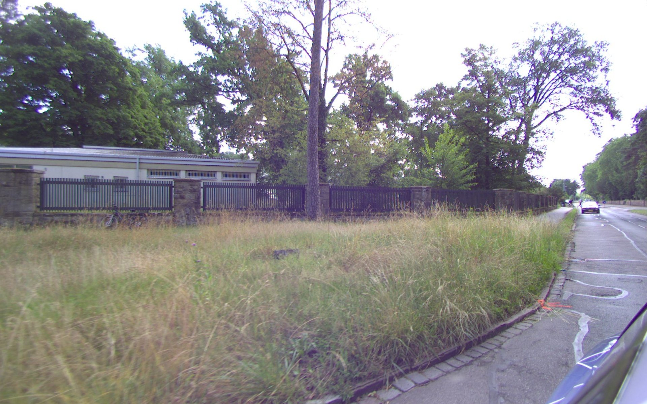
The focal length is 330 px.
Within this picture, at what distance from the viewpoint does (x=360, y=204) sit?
17.6 metres

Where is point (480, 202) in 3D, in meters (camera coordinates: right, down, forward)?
(9.63, 0.25, 20.05)

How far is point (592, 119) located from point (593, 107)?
23.3 feet

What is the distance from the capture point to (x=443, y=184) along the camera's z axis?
23.4 meters

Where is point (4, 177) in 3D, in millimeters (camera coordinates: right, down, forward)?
(-11924, -752, 12662)

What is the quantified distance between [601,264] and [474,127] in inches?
1006

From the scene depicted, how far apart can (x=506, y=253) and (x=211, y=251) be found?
5.46 m

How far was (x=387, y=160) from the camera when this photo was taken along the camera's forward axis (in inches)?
800

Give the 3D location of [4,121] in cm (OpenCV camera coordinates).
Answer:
(-2496, -587, 2656)

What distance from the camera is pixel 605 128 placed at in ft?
137

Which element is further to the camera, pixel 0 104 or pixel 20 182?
pixel 0 104

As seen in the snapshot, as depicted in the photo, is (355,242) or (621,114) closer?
(355,242)

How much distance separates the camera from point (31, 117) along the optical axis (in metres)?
27.1

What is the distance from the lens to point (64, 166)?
20800 mm

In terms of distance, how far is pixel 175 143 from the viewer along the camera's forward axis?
4672 cm

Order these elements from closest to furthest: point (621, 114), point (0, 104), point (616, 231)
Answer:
point (616, 231)
point (0, 104)
point (621, 114)

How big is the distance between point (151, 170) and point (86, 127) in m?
14.8

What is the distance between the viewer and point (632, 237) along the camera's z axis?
13682 millimetres

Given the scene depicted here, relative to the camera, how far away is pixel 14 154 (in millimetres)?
19923

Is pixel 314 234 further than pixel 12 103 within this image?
No

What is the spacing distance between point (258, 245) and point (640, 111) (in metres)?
37.3

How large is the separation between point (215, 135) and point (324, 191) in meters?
12.2

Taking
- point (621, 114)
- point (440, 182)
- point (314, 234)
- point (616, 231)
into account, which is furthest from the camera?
point (621, 114)
